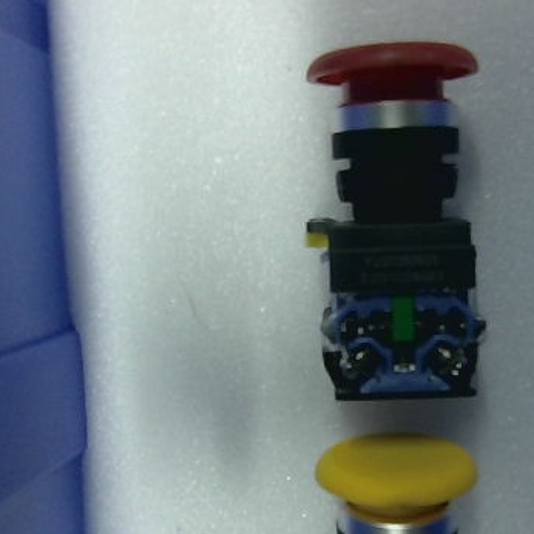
### If the picture were mirrored horizontally, on which side of the white foam would the yellow cap near [400, 474] show up, right or left?
left

### If the white foam and the yellow cap near [400, 474] are sorted by x with reverse=True, which ends up last, the yellow cap near [400, 474] or the white foam?
the white foam

